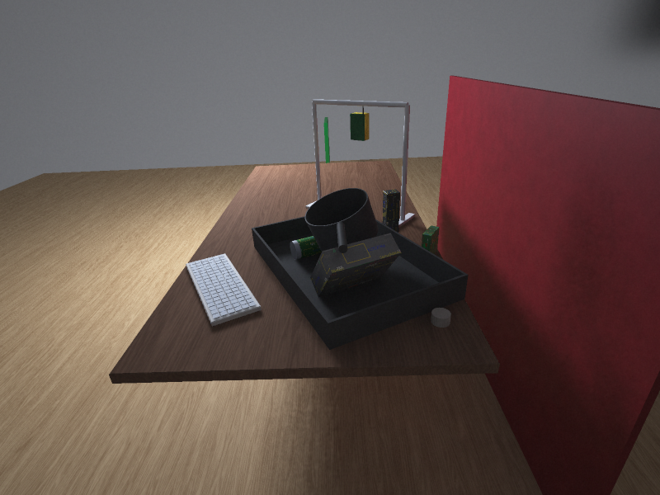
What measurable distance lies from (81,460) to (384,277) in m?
1.388

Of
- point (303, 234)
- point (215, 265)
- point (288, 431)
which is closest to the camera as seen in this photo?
point (215, 265)

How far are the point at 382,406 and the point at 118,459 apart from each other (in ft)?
3.494

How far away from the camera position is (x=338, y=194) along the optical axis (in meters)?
1.215

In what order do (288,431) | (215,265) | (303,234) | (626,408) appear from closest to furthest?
1. (626,408)
2. (215,265)
3. (303,234)
4. (288,431)

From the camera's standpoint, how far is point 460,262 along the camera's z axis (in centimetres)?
206.8

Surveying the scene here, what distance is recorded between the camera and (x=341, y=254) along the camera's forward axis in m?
0.937

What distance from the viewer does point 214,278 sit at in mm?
1127

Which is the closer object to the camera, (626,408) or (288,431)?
(626,408)

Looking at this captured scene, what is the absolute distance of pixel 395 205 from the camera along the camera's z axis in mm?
1283

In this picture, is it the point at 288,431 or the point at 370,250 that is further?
the point at 288,431

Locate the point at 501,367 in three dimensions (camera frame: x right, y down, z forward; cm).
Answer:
(71.5, 50.1, 158.5)

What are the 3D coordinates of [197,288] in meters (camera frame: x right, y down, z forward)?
(-0.379, 0.117, 1.087)

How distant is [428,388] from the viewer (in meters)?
1.706

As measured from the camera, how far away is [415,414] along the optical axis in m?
1.589

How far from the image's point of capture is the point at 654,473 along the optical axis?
1.330 m

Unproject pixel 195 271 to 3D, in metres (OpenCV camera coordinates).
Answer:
(-0.414, 0.073, 1.172)

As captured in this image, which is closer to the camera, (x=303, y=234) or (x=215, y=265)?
(x=215, y=265)

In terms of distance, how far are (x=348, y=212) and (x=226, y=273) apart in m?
0.433

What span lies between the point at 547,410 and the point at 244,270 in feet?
3.538

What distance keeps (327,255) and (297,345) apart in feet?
0.732

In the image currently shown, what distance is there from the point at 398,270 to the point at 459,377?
89.9 centimetres

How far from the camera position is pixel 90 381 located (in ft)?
6.036
